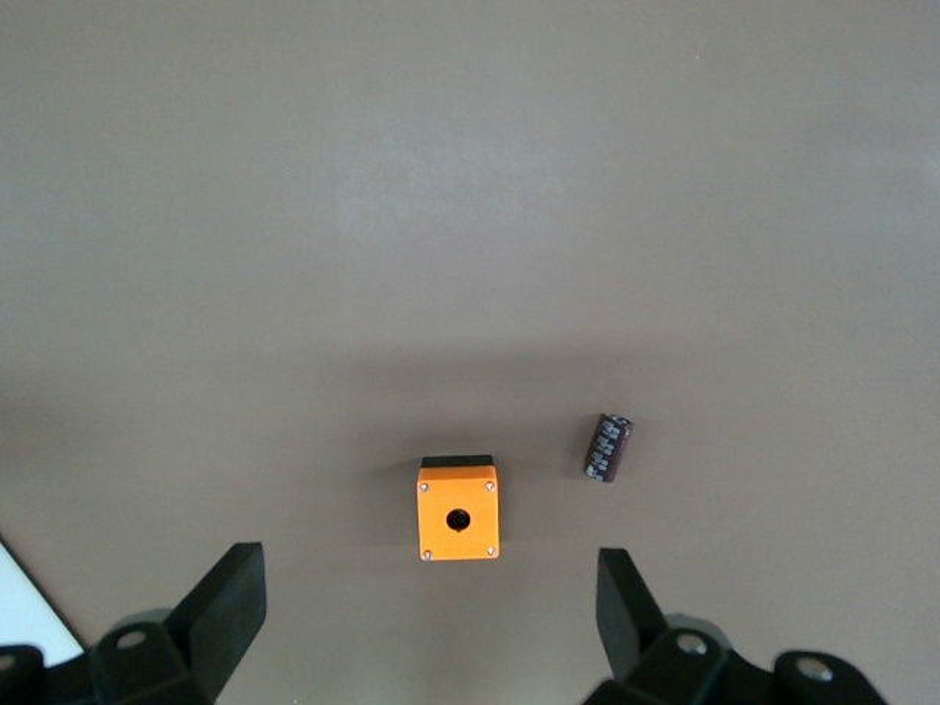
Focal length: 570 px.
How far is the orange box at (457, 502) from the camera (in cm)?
52.0
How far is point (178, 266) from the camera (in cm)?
52.7
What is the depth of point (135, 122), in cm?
50.4
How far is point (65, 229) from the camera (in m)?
0.52
